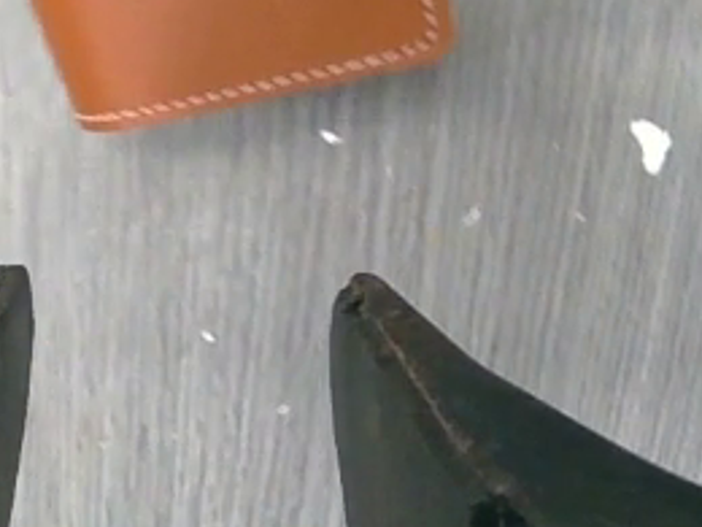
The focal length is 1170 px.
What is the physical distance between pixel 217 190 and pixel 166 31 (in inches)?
2.01

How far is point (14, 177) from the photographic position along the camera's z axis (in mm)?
225

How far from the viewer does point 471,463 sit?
0.087 meters

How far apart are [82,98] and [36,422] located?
0.274 ft

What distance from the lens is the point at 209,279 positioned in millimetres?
238

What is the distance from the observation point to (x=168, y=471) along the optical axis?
25.5cm

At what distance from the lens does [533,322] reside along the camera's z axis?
0.250 m

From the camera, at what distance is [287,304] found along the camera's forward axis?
24.2 cm

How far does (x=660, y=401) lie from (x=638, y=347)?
14mm

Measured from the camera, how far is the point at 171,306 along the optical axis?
0.240 metres

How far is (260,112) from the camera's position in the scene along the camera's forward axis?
0.739 ft

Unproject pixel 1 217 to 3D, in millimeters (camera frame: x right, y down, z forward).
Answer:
(-70, -9, 228)

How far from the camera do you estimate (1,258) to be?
231mm

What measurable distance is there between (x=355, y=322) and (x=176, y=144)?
109 millimetres

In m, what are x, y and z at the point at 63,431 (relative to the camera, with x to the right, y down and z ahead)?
(-0.062, 0.036, 0.248)

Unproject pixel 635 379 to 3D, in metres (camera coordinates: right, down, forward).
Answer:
(0.058, 0.023, 0.257)
